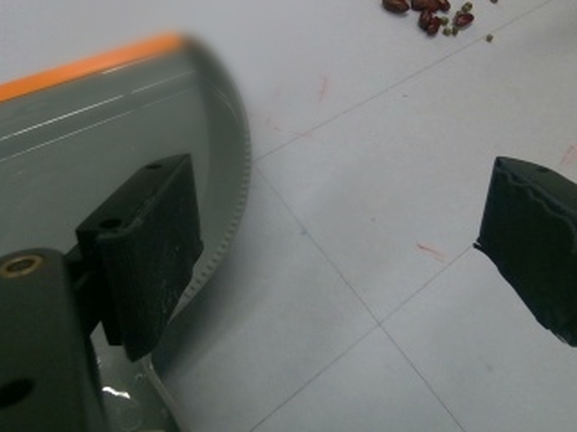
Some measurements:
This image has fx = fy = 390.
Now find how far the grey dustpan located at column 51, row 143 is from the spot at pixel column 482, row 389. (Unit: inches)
It comes to 8.2 in.
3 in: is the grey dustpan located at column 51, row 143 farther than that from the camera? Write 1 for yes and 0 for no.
1
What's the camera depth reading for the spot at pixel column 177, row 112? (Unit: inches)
Estimated at 7.6 in.
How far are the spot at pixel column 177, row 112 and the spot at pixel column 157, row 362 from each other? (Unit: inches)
It's about 4.5 in.
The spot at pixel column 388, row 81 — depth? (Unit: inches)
Maybe 8.4 in.
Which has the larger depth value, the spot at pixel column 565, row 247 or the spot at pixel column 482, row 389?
That's the spot at pixel column 482, row 389.
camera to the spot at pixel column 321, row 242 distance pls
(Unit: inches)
Depth: 6.6 in.
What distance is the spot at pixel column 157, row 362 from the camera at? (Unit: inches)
I'd estimate 5.6 in.
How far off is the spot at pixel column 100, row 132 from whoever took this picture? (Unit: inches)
It's roughly 7.3 in from the lens.
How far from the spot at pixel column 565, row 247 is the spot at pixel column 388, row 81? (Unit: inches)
~6.3 in
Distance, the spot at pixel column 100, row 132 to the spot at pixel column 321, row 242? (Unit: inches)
About 4.5 in apart.
